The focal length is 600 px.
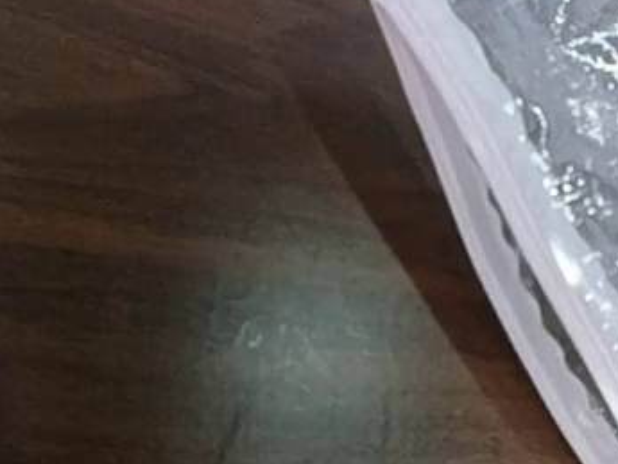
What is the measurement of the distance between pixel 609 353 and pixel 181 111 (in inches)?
4.16

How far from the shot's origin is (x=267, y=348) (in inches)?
4.84

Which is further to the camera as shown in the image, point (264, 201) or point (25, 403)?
point (264, 201)

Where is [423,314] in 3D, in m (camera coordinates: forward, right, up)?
(0.135, 0.026, -0.019)

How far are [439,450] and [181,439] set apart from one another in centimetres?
5.8

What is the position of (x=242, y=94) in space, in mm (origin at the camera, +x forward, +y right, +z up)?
(136, -16, 31)

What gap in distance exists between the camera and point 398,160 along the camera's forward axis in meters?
0.143

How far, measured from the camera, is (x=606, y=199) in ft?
0.478

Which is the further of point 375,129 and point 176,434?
point 375,129

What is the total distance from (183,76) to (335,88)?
3.6 cm

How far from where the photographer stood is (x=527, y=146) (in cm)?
11.3

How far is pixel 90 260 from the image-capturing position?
0.118 meters

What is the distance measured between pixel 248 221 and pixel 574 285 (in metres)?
0.069

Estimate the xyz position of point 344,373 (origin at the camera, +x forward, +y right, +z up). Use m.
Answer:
(0.126, 0.007, -0.030)

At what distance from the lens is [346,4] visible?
0.150 meters

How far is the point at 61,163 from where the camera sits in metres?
0.121

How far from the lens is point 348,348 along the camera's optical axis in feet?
0.420

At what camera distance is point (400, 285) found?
0.442ft

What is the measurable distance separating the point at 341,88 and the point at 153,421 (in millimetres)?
86

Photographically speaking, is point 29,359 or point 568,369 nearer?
point 29,359
